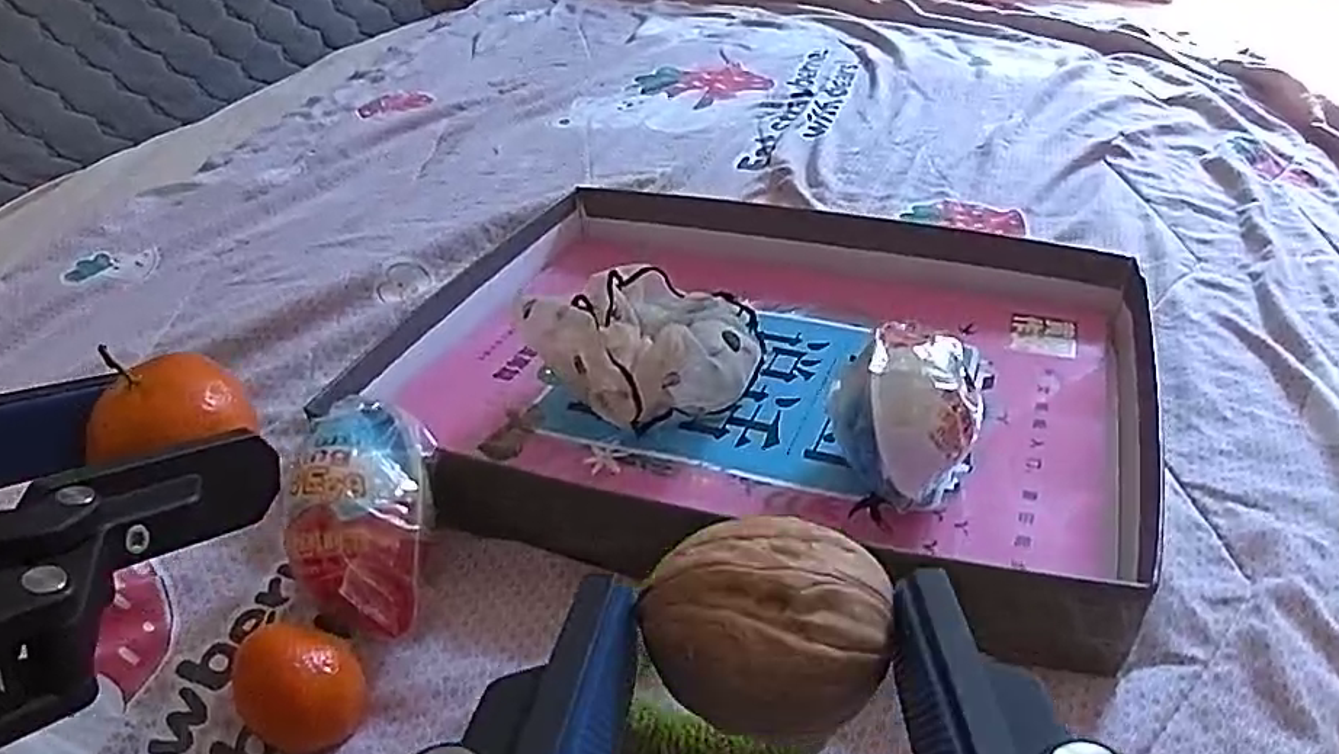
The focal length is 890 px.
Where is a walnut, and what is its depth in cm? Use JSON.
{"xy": [767, 625], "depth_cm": 10.7}
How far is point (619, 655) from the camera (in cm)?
10.5
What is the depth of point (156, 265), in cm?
46.7
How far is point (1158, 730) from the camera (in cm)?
22.3
